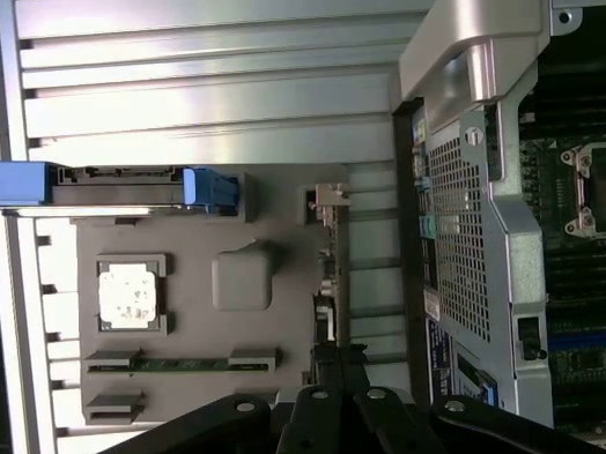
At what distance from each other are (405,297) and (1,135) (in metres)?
0.351

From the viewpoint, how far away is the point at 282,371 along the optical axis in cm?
36.9

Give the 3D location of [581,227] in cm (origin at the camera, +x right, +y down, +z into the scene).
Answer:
(21.6, 0.0, 34.6)

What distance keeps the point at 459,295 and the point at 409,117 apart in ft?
0.488

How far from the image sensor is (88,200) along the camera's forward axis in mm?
217

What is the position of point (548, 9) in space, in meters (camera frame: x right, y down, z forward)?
(0.111, -0.098, 0.200)

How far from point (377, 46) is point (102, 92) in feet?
0.744

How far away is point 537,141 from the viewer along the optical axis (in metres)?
0.348

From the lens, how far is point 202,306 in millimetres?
367

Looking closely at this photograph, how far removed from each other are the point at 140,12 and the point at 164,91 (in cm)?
6.7

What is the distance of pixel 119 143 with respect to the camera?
1.224ft

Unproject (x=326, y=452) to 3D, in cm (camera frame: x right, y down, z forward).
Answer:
(0.4, 4.1, 8.2)

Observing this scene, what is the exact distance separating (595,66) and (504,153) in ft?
0.633

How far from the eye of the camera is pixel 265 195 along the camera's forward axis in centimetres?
36.5

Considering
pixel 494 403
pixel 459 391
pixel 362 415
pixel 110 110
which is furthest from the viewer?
pixel 110 110

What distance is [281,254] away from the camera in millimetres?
366

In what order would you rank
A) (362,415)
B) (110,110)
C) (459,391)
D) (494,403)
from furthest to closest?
1. (110,110)
2. (459,391)
3. (494,403)
4. (362,415)

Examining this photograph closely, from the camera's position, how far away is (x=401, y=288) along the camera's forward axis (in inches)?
14.60

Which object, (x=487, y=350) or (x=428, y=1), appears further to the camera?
(x=428, y=1)

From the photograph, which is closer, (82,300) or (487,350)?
(487,350)

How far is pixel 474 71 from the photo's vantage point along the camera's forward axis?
210mm

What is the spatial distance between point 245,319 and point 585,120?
0.309m

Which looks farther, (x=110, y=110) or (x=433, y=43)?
(x=110, y=110)
